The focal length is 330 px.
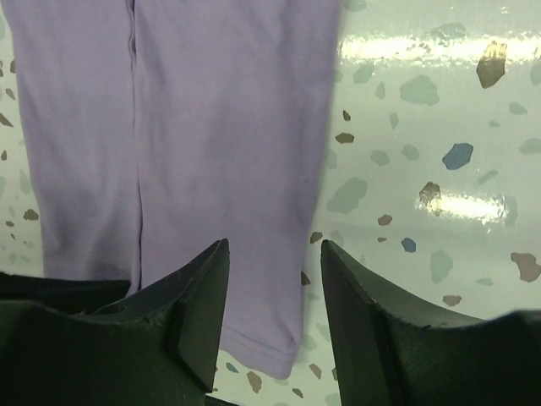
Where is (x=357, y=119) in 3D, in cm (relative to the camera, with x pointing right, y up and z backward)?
(4.4, 4.9, -18.5)

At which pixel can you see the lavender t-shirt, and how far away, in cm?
[211, 127], 21.2 cm

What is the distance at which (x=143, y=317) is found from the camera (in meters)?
0.06

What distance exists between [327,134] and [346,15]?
61mm

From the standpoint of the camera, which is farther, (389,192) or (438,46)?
(389,192)

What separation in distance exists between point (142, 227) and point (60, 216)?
8.4cm

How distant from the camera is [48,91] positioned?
9.59 inches

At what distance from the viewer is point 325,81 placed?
7.24 inches

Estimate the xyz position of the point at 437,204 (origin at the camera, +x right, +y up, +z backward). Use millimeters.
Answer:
(89, 2, -185)

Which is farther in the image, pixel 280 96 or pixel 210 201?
pixel 210 201

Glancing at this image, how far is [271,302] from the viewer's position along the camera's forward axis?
0.780ft

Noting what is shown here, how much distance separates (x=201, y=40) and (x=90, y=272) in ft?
0.70

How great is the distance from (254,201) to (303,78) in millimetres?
81

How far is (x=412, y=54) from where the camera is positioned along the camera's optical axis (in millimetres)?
168

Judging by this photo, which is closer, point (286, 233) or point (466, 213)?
point (466, 213)

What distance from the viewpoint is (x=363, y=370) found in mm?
77

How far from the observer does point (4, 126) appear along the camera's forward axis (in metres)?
0.27

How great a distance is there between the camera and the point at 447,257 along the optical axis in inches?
7.54
